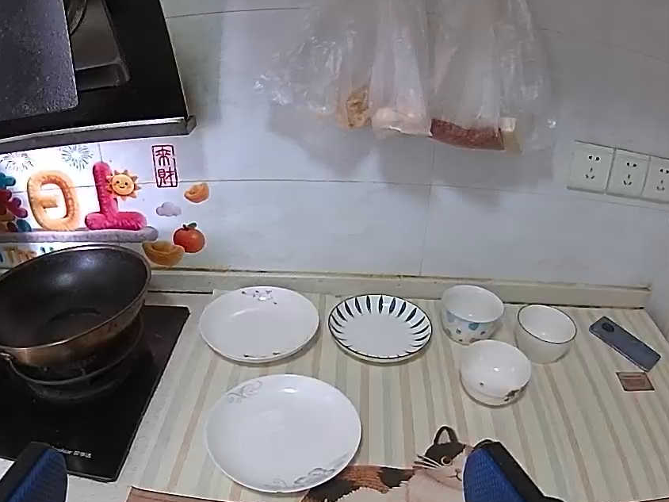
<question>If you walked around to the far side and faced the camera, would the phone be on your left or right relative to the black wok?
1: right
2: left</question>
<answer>2</answer>
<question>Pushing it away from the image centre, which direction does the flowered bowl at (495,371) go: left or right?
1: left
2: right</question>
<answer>2</answer>
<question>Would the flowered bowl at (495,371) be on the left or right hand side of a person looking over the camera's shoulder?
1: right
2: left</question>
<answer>1</answer>
